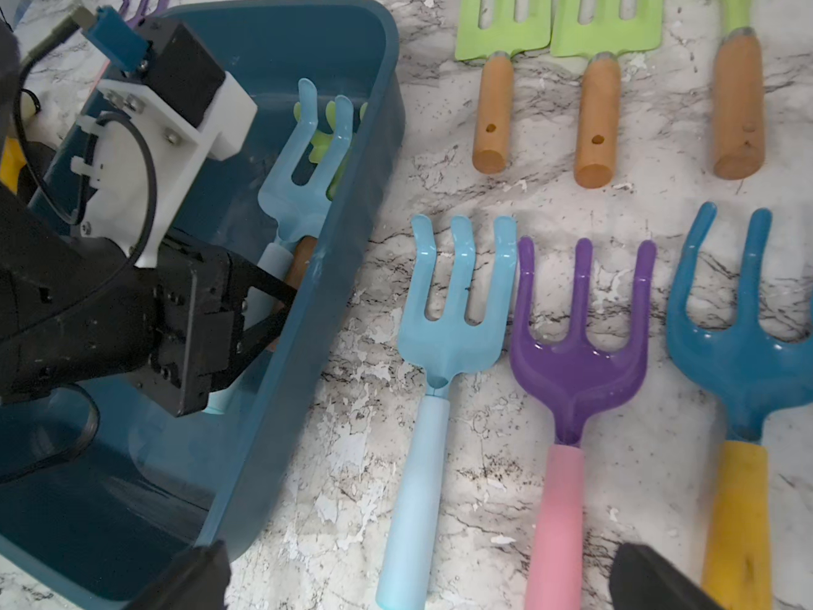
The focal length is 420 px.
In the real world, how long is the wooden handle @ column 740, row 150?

Around 8.5 cm long.

